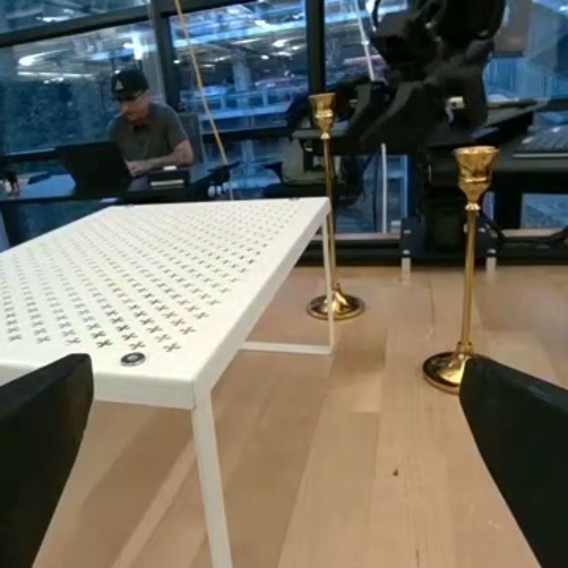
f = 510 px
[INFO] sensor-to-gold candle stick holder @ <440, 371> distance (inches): 17.5
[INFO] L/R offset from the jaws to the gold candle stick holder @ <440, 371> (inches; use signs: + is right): +6.9
